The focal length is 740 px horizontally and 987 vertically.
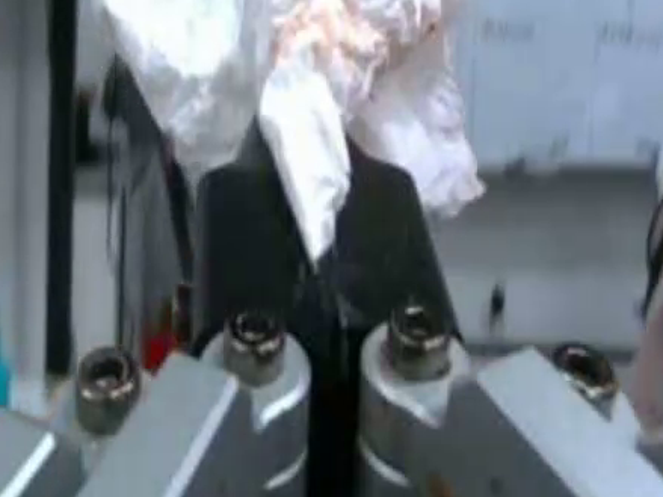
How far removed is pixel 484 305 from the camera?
3057 mm

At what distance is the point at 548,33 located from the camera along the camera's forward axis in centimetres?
278.0

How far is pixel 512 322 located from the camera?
10.132 ft

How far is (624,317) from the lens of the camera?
3.169 meters

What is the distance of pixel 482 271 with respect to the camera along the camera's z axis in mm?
3033

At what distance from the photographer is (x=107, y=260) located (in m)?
1.775

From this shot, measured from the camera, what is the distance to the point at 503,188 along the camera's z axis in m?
2.994

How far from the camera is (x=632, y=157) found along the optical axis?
2894 mm

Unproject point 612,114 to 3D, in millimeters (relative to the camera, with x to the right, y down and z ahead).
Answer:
(1036, -385, 2871)

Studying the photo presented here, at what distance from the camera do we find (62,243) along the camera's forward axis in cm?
126.9

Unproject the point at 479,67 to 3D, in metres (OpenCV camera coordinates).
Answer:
(0.534, -0.503, 2.745)
